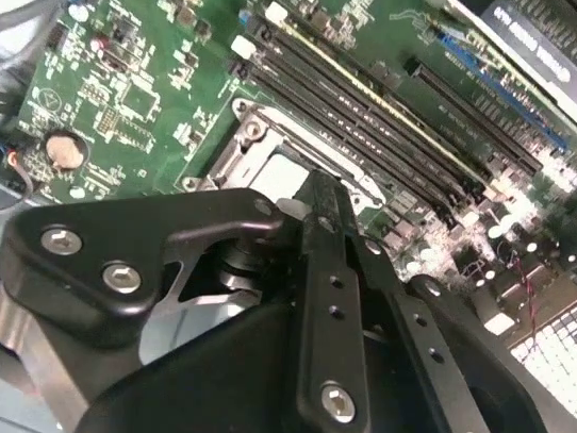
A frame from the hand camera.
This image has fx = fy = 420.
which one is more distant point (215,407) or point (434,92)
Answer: point (434,92)
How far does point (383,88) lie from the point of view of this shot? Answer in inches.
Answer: 8.5 inches
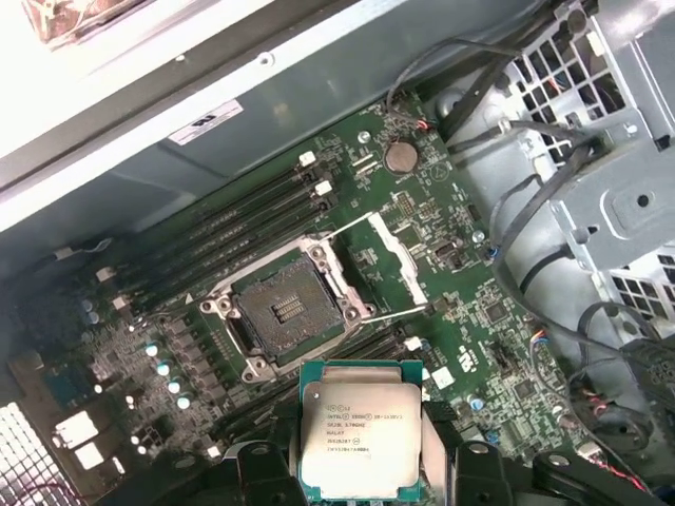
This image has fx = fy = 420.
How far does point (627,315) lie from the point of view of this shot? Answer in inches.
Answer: 11.8 inches
